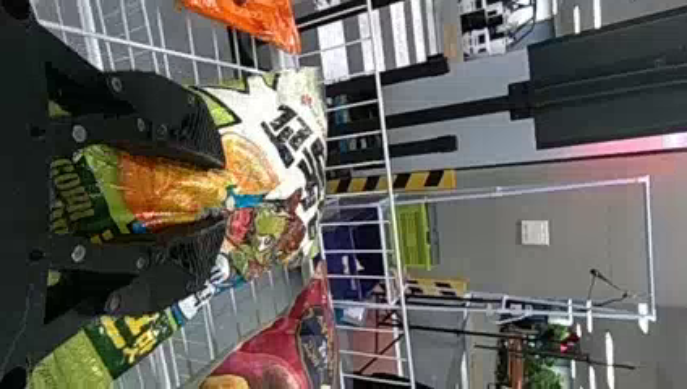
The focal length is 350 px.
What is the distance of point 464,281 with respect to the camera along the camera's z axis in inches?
77.18

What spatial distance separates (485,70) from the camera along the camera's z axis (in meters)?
1.805

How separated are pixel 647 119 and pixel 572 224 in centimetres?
84.3

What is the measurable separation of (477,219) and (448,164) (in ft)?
1.108

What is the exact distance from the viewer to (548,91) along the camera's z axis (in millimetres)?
1007

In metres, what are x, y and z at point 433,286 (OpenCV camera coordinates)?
(0.523, 0.542, 2.042)

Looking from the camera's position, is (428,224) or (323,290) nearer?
(323,290)

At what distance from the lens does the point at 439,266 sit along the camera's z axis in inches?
79.72

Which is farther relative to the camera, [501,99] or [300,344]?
[501,99]

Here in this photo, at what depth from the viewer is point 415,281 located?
208.5 cm

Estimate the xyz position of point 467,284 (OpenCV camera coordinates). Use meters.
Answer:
(0.693, 0.512, 1.960)

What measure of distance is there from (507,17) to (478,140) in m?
8.394

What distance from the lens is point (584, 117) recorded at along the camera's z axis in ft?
3.394

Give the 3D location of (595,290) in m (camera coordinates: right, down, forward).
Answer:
(1.170, 0.455, 1.615)

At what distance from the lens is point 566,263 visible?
1.713 m

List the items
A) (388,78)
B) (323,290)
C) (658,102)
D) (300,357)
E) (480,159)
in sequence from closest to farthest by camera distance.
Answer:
1. (300,357)
2. (323,290)
3. (658,102)
4. (388,78)
5. (480,159)

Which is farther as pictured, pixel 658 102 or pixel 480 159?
pixel 480 159

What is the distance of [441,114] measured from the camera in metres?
1.158

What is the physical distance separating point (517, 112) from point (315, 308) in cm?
101.2

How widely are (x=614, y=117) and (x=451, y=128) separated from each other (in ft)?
3.034

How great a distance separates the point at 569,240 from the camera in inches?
66.86

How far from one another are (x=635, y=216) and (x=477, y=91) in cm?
92.3

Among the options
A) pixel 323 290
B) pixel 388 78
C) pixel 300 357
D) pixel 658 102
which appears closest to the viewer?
pixel 300 357
